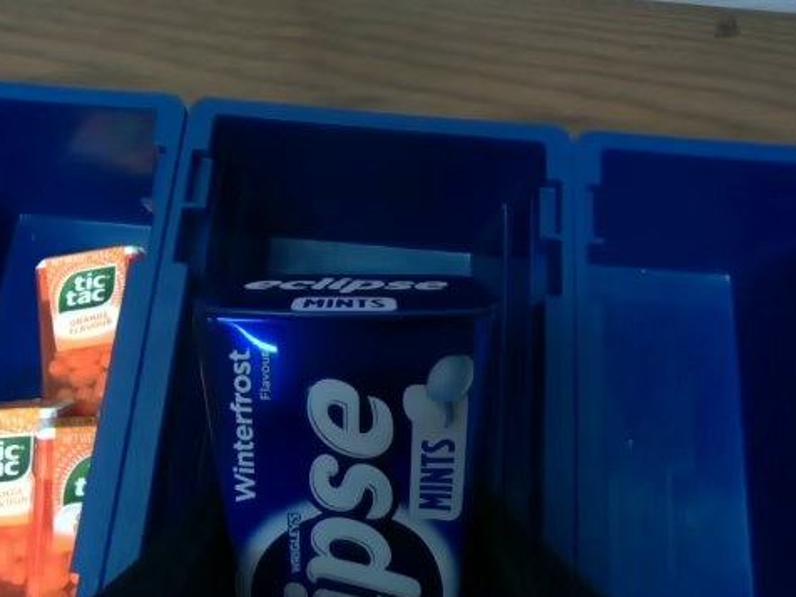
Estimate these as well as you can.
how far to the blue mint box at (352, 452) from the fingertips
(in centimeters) 3.9
